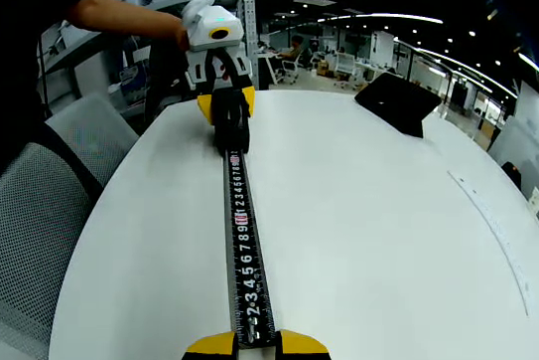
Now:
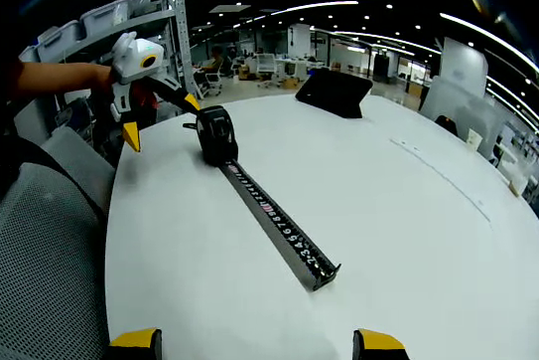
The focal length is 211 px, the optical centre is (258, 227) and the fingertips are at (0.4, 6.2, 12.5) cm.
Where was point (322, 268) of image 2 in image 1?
[260, 328]
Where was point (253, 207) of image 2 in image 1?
[227, 214]
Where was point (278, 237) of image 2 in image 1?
[231, 263]
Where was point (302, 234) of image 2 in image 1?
[261, 269]
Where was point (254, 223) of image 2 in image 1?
[222, 233]
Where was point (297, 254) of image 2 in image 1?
[239, 295]
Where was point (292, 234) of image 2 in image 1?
[250, 265]
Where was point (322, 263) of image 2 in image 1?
[264, 322]
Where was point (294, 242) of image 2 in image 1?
[246, 277]
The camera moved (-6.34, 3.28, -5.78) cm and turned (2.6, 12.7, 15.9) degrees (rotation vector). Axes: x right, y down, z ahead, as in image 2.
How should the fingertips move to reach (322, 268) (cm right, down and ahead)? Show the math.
Match in image 1: (260, 328)
Lens distortion: small
With the camera's turn undone = (260, 328) rotated by (-2.6, -12.7, -15.9) degrees = (243, 343)
Parallax in x = 243 - 322 = -79 px
Pixels from centre = 243 - 258 = -15 px
Depth = (focal length * move right - pixels from centre * move ahead) / parallax = (211 * (-6.34) - (-15) * (-5.78)) / (-79) = (-1337.74 - 86.7) / (-79) = -1424.44 / (-79) = 18.0 cm
Right of the camera ≈ 5.8 cm
Down from the camera ≈ 3.6 cm
Offset = (right, down, depth) - fingertips = (5.8, 3.6, 18.0) - (0.4, 6.2, 12.5) = (5.4, -2.6, 5.5) cm
If I closed now, would that point be between the fingertips? no
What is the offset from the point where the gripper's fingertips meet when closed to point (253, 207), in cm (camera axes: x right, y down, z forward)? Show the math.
Match in image 1: (227, 214)
Lens distortion: small
With the camera's turn undone = (227, 214) rotated by (-2.6, -12.7, -15.9) degrees = (176, 239)
Parallax in x = 176 - 253 = -77 px
Pixels from centre = 176 - 258 = -82 px
Depth = (focal length * move right - pixels from centre * move ahead) / parallax = (211 * (-6.34) - (-82) * (-5.78)) / (-77) = (-1337.74 - 473.96) / (-77) = -1811.7 / (-77) = 23.5 cm
Right of the camera = (x - centre x) * depth / focal length = (253 - 258) * 23.5 / 211 = -0.6 cm
Down from the camera = (y - centre y) * depth / focal length = (207 - 227) * 23.5 / 211 = -2.2 cm
Offset = (right, down, depth) - fingertips = (-0.6, -2.2, 23.5) - (0.4, 6.2, 12.5) = (-1.0, -8.4, 11.0) cm
If I closed now, would that point be between the fingertips? no
